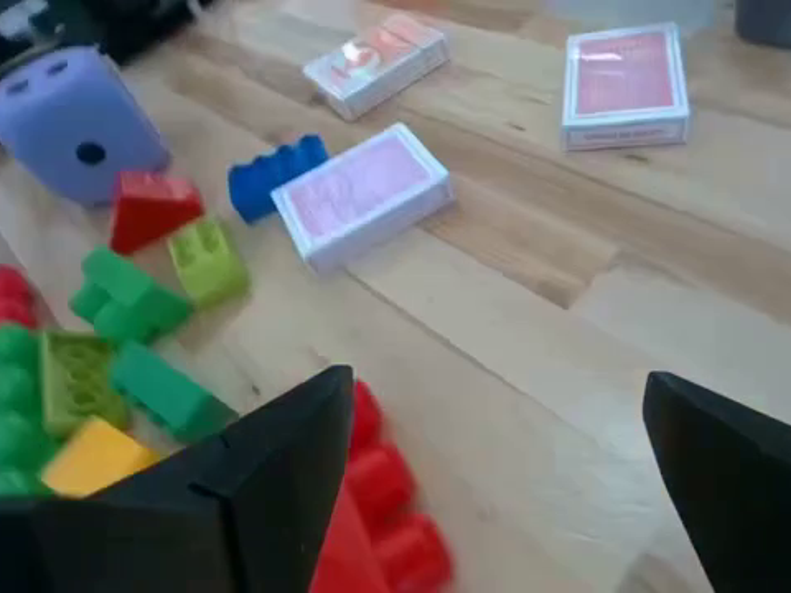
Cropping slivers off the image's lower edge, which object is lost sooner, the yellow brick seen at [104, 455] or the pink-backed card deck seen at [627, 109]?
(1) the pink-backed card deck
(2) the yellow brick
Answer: 2
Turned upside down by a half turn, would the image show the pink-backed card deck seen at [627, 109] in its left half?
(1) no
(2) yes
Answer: 2
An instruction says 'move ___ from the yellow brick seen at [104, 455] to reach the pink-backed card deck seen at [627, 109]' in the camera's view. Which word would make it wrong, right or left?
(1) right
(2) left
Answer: 2
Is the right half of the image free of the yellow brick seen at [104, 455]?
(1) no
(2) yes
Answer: 2
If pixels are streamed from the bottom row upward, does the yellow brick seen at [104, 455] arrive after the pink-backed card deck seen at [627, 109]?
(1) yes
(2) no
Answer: 2
